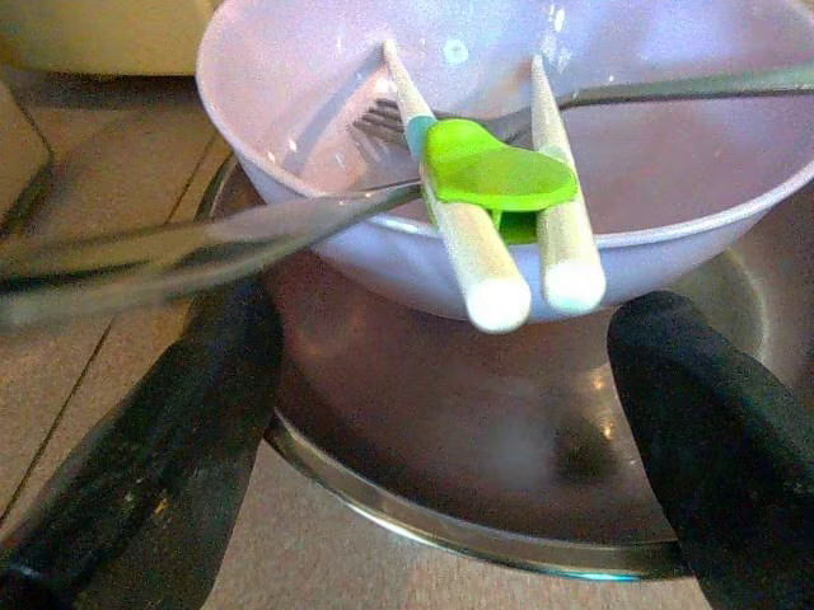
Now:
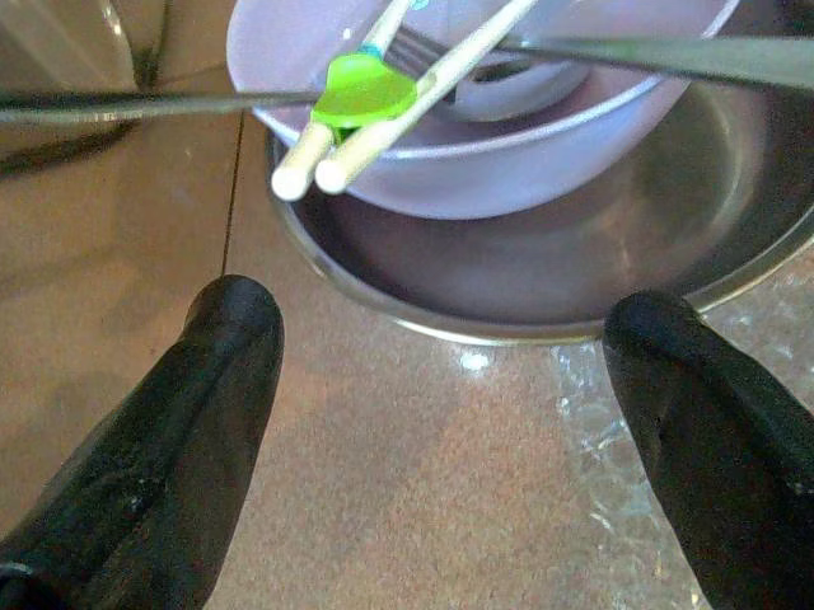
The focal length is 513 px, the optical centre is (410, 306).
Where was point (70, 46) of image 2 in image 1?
out of view
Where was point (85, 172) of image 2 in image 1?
out of view
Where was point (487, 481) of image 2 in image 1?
out of view
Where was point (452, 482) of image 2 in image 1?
out of view
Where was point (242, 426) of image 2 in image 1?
on the gripper
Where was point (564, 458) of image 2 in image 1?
out of view
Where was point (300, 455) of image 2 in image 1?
out of view
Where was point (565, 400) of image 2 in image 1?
out of view
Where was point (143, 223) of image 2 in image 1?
out of view
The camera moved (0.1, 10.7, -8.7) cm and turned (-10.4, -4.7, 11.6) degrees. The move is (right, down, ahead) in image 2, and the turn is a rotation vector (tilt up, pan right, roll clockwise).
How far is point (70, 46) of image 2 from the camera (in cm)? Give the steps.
In image 1: out of view, so can't triangulate
Depth by eye ≈ 20.7 cm
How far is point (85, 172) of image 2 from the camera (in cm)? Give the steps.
In image 1: out of view, so can't triangulate
Depth by eye ≈ 24.6 cm
